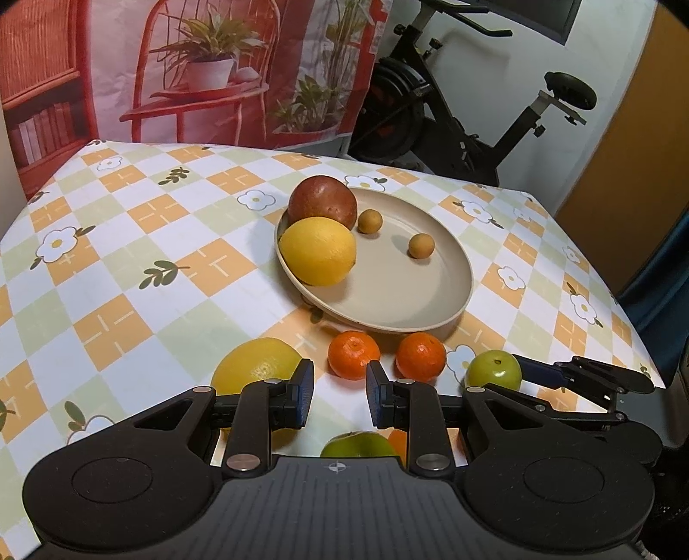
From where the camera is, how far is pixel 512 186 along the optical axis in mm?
1294

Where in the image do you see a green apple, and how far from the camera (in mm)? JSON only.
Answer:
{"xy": [358, 446], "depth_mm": 160}

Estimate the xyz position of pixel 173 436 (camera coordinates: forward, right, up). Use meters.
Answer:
(0.065, -0.040, -0.035)

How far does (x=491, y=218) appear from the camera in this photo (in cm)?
45.4

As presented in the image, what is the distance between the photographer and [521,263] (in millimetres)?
388

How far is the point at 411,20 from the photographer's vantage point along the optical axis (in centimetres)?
94.5

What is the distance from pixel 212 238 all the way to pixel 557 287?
44.0cm

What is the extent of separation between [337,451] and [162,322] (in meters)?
0.16

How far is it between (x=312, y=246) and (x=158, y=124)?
697mm

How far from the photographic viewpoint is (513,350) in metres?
0.28

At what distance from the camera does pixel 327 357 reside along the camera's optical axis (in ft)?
0.79

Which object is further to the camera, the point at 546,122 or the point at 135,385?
the point at 546,122

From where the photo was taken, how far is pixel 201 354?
21.7 centimetres

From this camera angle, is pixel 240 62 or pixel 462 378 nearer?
pixel 462 378

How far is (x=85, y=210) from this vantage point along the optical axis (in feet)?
0.92

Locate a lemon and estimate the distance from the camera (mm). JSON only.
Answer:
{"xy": [254, 366], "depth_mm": 168}

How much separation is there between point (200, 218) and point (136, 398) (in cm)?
19.8

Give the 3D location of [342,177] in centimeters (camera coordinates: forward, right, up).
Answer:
(42.8, 0.6, 15.8)

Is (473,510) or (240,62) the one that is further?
(240,62)

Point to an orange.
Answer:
(398, 440)
